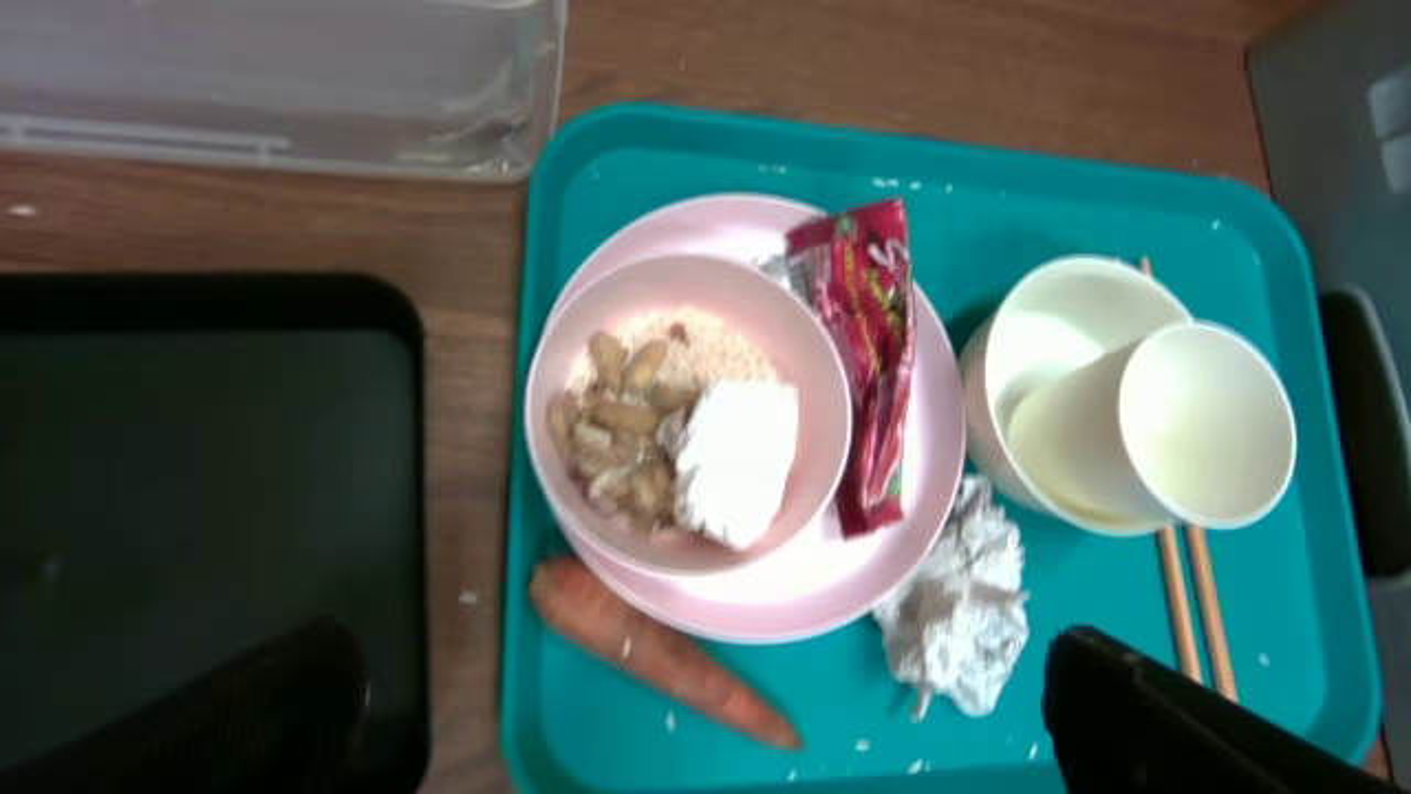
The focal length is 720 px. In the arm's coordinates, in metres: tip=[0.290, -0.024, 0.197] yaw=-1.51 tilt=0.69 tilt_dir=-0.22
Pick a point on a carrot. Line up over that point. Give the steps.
Carrot: at (585, 614)
Going straight down, the gripper lands at: (599, 584)
Offset right in the picture ≈ -0.005 m
Offset up in the picture ≈ -0.011 m
Picture right, in the arm's axes = (cos(yaw), sin(yaw)) = (cos(-1.51), sin(-1.51)) = (0.061, -0.998)
Picture up, in the arm's axes = (-sin(yaw), cos(yaw)) = (0.998, 0.061)
Move = offset right × picture right + offset up × picture up = -0.005 × (0.061, -0.998) + (-0.011) × (0.998, 0.061) = (-0.011, 0.004) m
Goal = tip + move = (0.290, -0.024) + (-0.011, 0.004) = (0.279, -0.020) m
Distance to move = √((-0.011)² + 0.004²) = 0.012 m
Lined up already (within 0.02 m)? 0.012 < 0.02, so yes
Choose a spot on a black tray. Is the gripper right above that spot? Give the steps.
Black tray: at (212, 393)
Going straight down, the gripper lands at: (599, 584)
Offset right in the picture ≈ -0.145 m
Offset up in the picture ≈ 0.068 m
Picture right, in the arm's axes = (cos(yaw), sin(yaw)) = (cos(-1.51), sin(-1.51)) = (0.061, -0.998)
Picture up, in the arm's axes = (-sin(yaw), cos(yaw)) = (0.998, 0.061)
Move = offset right × picture right + offset up × picture up = -0.145 × (0.061, -0.998) + 0.068 × (0.998, 0.061) = (0.059, 0.149) m
Goal = tip + move = (0.290, -0.024) + (0.059, 0.149) = (0.349, 0.125) m
Distance to move = √(0.059² + 0.149²) = 0.160 m
Lined up (within 0.02 m)? 0.160 ≥ 0.02, so no
